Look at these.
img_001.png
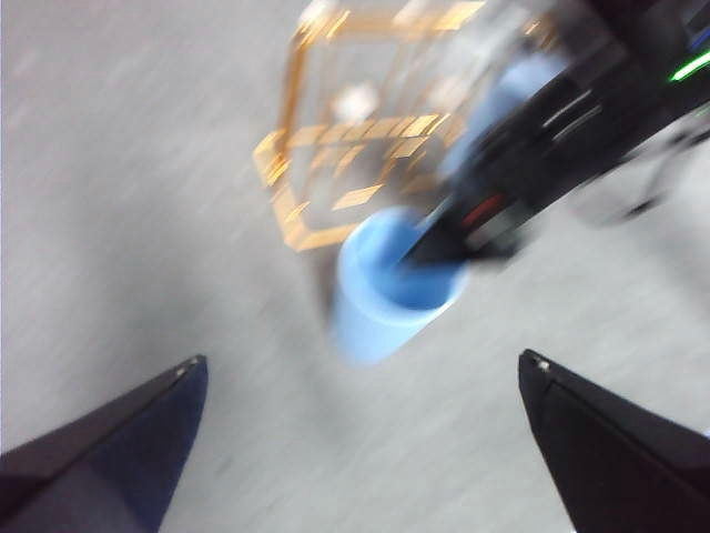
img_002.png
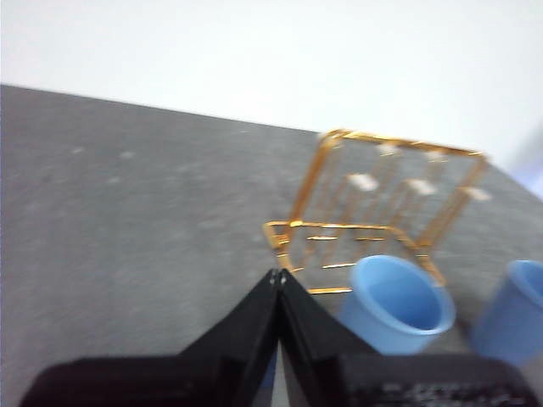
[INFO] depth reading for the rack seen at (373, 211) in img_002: 63.5 cm.
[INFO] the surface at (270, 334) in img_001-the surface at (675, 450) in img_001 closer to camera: The surface at (675, 450) in img_001.
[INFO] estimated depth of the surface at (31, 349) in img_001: 35.7 cm.
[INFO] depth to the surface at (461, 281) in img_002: 54.3 cm.
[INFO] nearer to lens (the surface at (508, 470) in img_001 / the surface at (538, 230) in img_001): The surface at (508, 470) in img_001.
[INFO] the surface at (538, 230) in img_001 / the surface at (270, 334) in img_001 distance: 31.7 cm.
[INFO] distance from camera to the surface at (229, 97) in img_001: 54.9 cm.
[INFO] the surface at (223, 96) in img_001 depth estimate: 54.8 cm.
